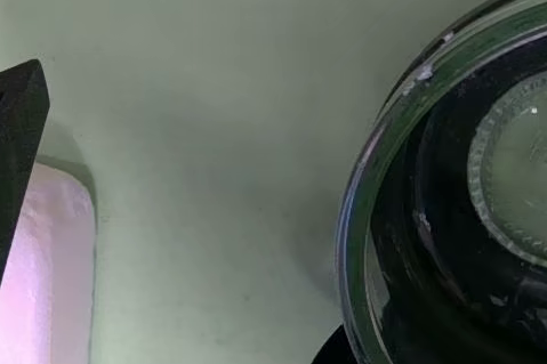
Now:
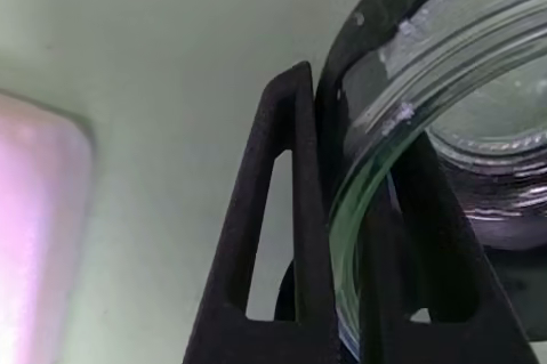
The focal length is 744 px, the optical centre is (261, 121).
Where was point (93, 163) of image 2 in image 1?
[98, 211]
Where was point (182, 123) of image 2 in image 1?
[183, 163]
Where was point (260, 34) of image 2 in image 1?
[253, 63]
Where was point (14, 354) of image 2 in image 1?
out of view
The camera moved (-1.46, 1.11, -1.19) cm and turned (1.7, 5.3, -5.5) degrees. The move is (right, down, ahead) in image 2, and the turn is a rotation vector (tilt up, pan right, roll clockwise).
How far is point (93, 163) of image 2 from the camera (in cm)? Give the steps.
Same point in image 1: (98, 211)
Lens distortion: small
Without the rotation = (98, 211) rotated by (-1.7, -5.3, 5.5) degrees = (14, 216)
Parallax in x = 14 − 93 = -79 px
Pixels from centre = 14 − 261 = -247 px
Depth = (focal length × move right − pixels from centre × move ahead) ÷ parallax = (744 × (-1.46) − (-247) × (-1.19)) ÷ (-79) = (-1086.24 − 293.93) ÷ (-79) = -1380.17 ÷ (-79) = 17.5 cm
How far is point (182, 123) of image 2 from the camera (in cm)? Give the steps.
Same point in image 1: (183, 163)
Lens distortion: small
Without the rotation = (183, 163) rotated by (-1.7, -5.3, 5.5) degrees = (108, 175)
Parallax in x = 108 − 182 = -74 px
Pixels from centre = 108 − 261 = -153 px
Depth = (focal length × move right − pixels from centre × move ahead) ÷ parallax = (744 × (-1.46) − (-153) × (-1.19)) ÷ (-74) = (-1086.24 − 182.07) ÷ (-74) = -1268.31 ÷ (-74) = 17.1 cm
